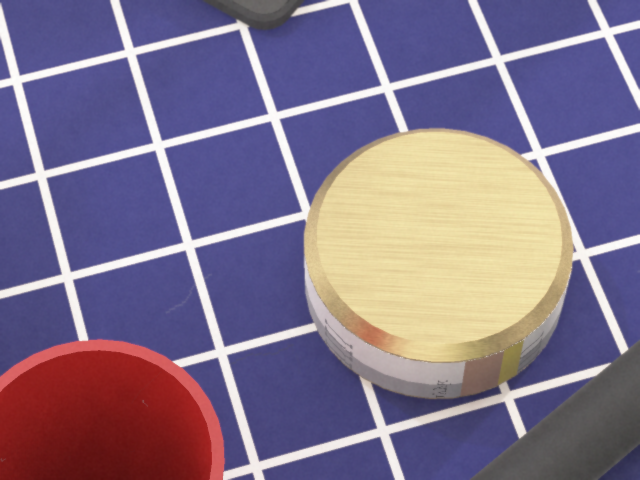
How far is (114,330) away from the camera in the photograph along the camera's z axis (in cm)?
56.1

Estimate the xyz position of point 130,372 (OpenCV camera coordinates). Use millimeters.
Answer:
(-49, 34, 441)

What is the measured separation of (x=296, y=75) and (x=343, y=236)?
95mm

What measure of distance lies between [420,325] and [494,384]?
1.50 inches

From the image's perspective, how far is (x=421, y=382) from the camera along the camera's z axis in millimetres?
534

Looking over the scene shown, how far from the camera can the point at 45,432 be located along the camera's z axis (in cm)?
45.7

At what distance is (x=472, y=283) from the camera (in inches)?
20.83

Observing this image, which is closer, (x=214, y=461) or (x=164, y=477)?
(x=214, y=461)

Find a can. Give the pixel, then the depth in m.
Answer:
(436, 262), 0.533 m

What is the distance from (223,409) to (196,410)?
117 millimetres

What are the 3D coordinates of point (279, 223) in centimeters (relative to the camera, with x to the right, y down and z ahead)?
(-1.4, -0.6, 58.1)

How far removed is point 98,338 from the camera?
560mm

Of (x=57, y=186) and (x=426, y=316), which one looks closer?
(x=426, y=316)

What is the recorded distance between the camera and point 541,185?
0.547m

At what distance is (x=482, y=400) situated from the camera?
0.548 meters

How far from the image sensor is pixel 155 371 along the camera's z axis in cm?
43.5

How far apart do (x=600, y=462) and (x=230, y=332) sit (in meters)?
0.127

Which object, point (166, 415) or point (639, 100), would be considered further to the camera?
point (639, 100)
